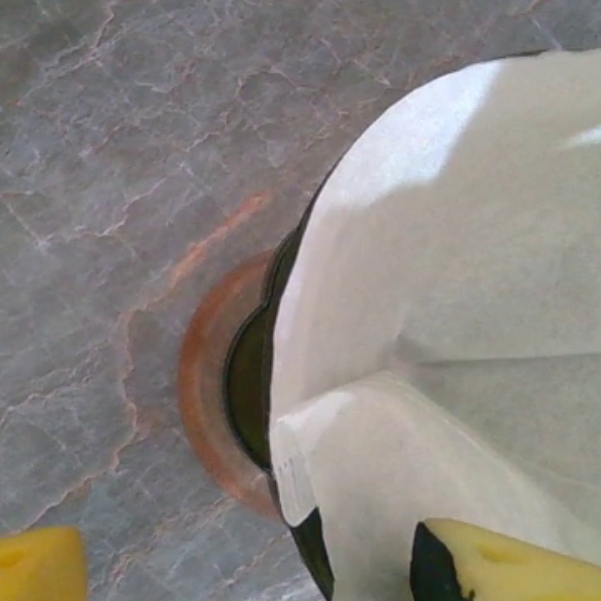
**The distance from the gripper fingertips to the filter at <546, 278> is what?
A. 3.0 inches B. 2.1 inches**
A

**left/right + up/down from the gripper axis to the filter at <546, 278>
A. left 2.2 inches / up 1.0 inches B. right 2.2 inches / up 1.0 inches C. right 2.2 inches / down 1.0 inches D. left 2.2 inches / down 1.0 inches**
B

